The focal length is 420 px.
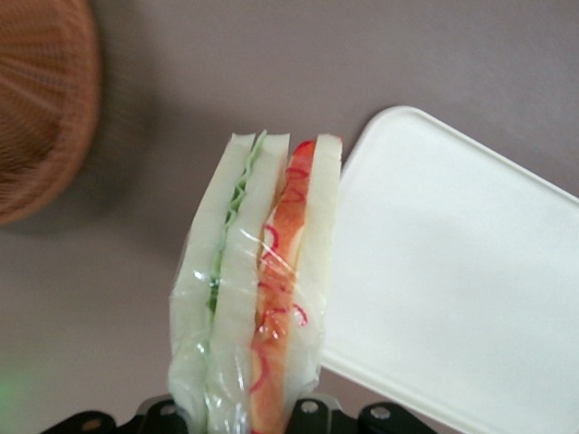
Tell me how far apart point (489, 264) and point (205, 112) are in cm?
29.7

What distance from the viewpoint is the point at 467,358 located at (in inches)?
16.81

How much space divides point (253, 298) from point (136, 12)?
32.2 centimetres

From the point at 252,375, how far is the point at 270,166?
84 millimetres

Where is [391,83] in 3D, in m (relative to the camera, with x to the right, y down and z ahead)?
(0.086, -0.112, 0.360)

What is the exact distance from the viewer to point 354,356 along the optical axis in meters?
0.439

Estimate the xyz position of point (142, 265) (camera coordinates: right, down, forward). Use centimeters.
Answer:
(-15.2, 5.0, 43.4)

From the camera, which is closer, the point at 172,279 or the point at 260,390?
the point at 260,390

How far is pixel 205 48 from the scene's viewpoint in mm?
366

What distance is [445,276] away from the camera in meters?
0.403

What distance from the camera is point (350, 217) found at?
0.394 metres

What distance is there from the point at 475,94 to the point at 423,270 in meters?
0.163

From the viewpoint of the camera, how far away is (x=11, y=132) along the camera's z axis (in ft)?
1.276

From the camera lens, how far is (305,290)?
140 millimetres

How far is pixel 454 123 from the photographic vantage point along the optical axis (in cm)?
36.4

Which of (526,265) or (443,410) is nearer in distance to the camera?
(526,265)

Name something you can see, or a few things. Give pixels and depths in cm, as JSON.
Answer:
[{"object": "tray", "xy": [484, 285], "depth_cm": 40.2}, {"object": "basket", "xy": [8, 89], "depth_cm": 37.5}, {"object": "sandwich", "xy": [256, 308], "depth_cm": 13.3}]

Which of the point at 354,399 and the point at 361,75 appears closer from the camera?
the point at 361,75
